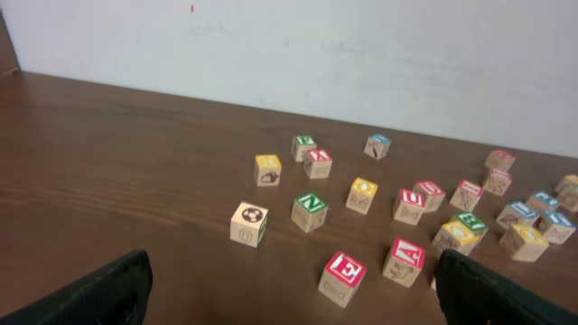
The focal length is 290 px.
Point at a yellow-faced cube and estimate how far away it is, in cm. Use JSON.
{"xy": [522, 242], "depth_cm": 33.5}
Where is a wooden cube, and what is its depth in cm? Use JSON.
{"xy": [344, 271], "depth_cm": 26.1}
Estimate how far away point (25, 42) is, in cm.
56.3
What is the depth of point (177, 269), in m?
0.270
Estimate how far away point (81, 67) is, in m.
0.584
